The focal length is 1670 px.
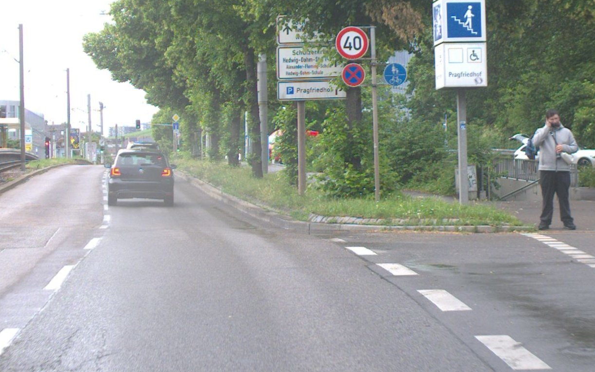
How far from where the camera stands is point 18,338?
11.9 m

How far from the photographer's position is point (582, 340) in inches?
474

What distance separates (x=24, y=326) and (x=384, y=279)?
4.98 m

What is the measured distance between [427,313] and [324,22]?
2089 cm

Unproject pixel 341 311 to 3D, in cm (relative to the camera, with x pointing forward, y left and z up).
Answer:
(1387, -36, -103)

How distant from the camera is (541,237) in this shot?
2305cm

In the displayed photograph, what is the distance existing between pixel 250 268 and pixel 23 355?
21.4 ft

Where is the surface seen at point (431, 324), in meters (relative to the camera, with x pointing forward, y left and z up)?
(12.95, -1.04, -1.06)

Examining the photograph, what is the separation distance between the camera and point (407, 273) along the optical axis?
660 inches

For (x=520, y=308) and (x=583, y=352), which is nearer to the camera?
(x=583, y=352)

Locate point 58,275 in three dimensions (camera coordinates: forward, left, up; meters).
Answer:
(17.01, 2.44, -0.90)

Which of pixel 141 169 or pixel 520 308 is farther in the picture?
pixel 141 169

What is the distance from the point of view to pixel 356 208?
27.9m

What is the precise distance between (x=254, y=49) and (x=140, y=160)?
47.1 ft

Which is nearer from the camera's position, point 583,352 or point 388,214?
point 583,352

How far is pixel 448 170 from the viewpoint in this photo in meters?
48.1

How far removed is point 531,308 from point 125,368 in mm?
4359

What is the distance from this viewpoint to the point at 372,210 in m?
27.2

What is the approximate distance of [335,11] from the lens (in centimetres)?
3275

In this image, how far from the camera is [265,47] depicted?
54.1 m

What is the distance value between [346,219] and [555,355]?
53.0 feet

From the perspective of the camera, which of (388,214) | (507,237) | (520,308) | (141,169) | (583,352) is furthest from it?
(141,169)

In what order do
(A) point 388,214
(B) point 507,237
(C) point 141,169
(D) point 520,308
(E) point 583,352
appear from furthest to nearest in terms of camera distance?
1. (C) point 141,169
2. (A) point 388,214
3. (B) point 507,237
4. (D) point 520,308
5. (E) point 583,352
